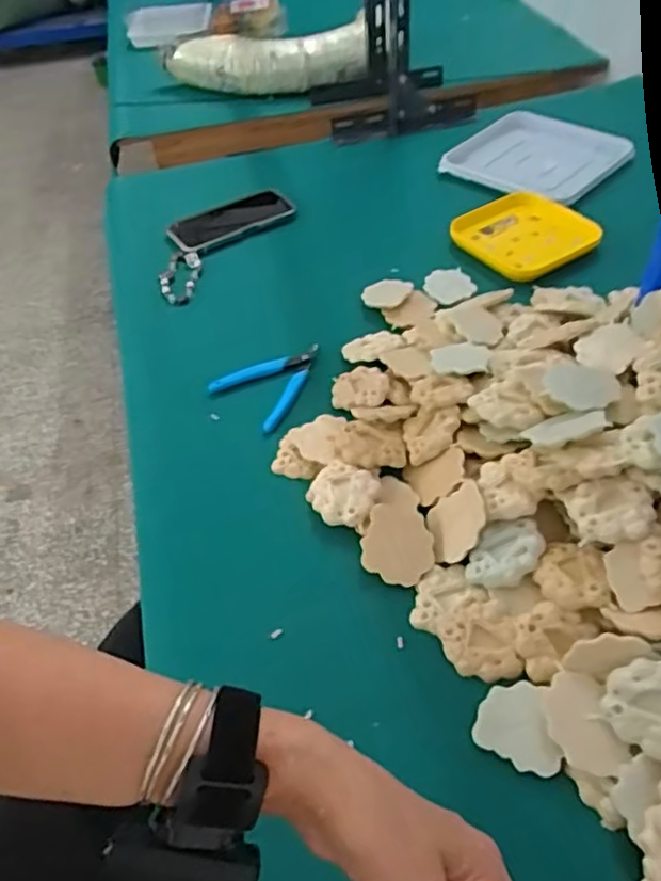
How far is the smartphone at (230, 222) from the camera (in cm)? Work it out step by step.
Opposite edges: (173, 244), (290, 202)
Real span across the line of sight ≈ 17.3 cm
Span in pixels = √((290 − 173)² + (244 − 202)²) = 124 px
Focal length ≈ 690 px
Depth = focal length × real span ÷ span in pixels = 690 × 17.3 ÷ 124 = 96.3 cm
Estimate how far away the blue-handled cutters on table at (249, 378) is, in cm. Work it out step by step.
Opposite edges: (318, 348), (262, 426)
Real span across the line of sight ≈ 10.1 cm
Span in pixels = √((318 − 262)² + (426 − 348)²) = 96 px
Depth = focal length × real span ÷ span in pixels = 690 × 10.1 ÷ 96 = 72.6 cm
